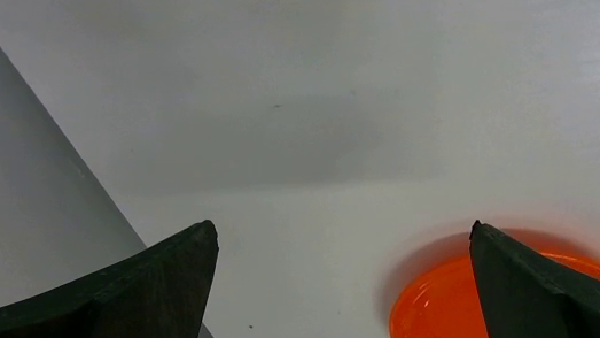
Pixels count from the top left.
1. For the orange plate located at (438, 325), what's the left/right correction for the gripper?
Right by 5.7 cm.
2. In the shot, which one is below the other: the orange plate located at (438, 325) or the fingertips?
The orange plate located at (438, 325).
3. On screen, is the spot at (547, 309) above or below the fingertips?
Below.
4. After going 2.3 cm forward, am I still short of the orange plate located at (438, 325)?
Yes.
